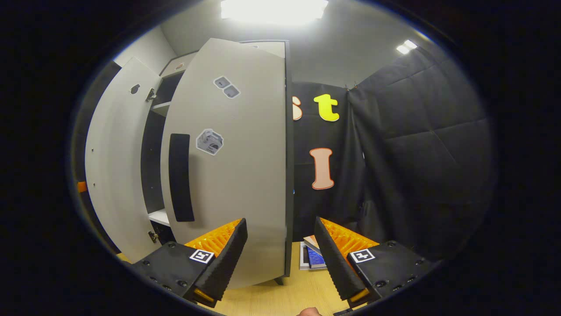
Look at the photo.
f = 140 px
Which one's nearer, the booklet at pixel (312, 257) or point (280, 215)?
Looks like point (280, 215).

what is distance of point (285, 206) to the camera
Close to 323 millimeters.

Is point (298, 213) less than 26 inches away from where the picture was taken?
nope

